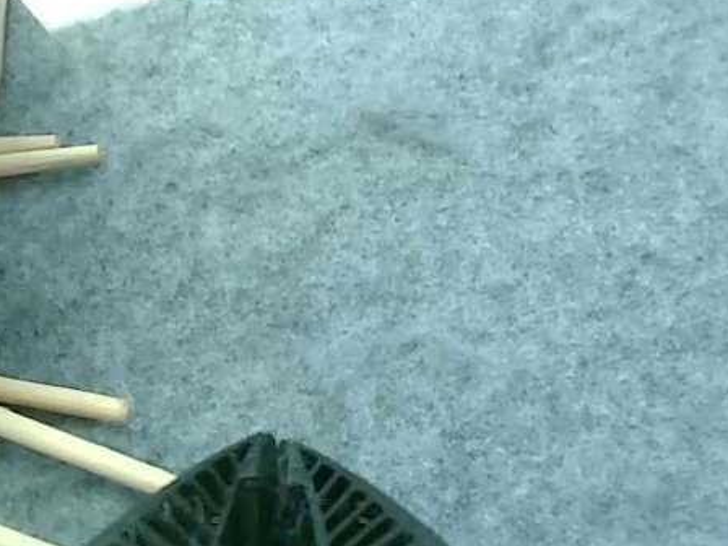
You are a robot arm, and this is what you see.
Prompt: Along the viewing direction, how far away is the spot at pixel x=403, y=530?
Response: roughly 9.9 centimetres

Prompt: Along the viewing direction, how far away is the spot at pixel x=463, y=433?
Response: roughly 16.2 centimetres

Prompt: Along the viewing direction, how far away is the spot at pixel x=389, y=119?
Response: roughly 19.8 centimetres

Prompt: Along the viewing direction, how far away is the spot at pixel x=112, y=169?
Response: roughly 19.3 centimetres

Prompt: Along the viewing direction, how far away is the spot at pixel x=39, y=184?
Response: roughly 19.2 centimetres

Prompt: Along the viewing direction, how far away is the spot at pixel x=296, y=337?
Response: roughly 17.2 centimetres

